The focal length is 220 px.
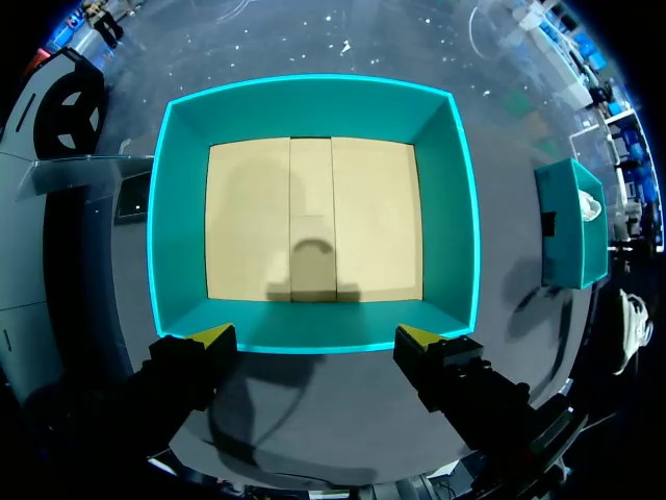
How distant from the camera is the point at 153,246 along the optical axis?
0.198m

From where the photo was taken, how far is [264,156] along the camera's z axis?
0.325 m

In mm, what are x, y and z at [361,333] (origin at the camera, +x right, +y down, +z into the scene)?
(40, 91, 220)

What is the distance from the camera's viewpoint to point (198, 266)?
303 millimetres

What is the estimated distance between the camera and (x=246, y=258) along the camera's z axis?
327mm

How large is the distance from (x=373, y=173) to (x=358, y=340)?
249 millimetres

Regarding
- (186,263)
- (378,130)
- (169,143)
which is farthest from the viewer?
(378,130)

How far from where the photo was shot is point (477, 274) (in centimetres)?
20.2

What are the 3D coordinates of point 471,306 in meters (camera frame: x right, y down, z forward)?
(0.167, 0.066, 0.202)

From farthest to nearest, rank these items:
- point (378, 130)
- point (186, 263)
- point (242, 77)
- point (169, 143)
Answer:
point (242, 77) > point (378, 130) > point (186, 263) > point (169, 143)

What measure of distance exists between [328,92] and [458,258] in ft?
0.851

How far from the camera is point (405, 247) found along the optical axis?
33.5 centimetres

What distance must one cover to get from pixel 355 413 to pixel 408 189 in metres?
0.427

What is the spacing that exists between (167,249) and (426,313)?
346mm

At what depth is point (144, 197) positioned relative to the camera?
0.318m

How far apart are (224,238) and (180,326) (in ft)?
0.522

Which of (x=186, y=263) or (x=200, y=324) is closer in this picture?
(x=200, y=324)

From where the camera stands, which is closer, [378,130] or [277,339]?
[277,339]

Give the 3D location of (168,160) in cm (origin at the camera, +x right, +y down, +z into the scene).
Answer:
(-19.9, -11.2, 21.4)

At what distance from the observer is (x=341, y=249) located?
33.1 centimetres

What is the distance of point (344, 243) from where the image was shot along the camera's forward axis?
0.331 meters

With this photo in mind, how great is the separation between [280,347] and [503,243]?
454 millimetres
